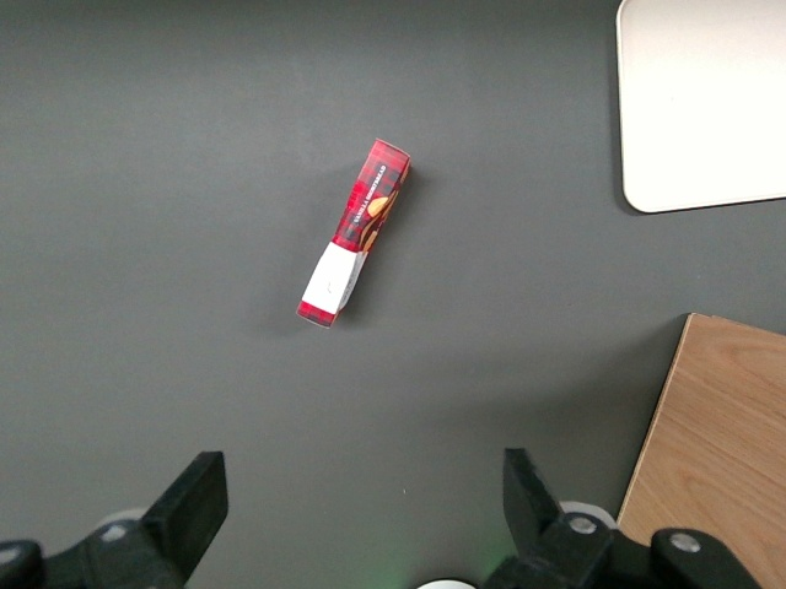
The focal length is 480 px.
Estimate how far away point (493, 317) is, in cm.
63.0
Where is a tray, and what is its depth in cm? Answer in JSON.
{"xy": [700, 98], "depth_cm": 58.2}
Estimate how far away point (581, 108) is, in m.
0.59
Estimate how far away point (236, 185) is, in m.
0.61
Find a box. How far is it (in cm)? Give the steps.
Pixel: (354, 234)
Edge pixels: (313, 322), (395, 147)
Apparent size = √((395 - 313)² + (322 - 147)²) = 193 px
Physical size ≈ 20.9 cm
Distance = focal length × physical size / apparent size = 480 × 20.9 / 193 = 52.0 cm
